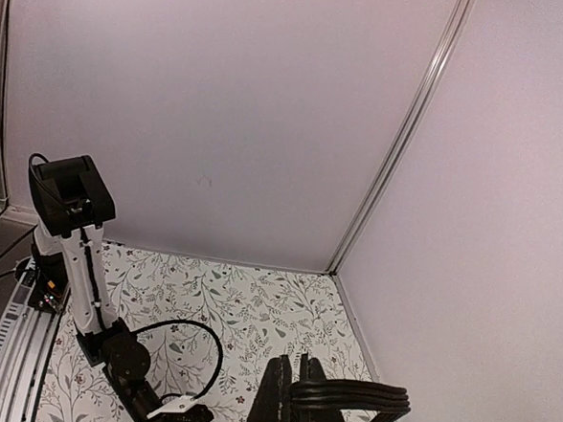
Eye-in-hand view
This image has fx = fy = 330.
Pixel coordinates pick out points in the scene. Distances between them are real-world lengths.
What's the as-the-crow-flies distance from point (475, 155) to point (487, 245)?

about 187mm

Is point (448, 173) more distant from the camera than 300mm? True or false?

true

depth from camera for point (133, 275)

about 727mm

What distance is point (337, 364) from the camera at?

about 709mm

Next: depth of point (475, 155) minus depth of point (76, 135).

about -92mm

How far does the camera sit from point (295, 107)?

about 729mm

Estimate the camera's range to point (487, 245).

about 520mm

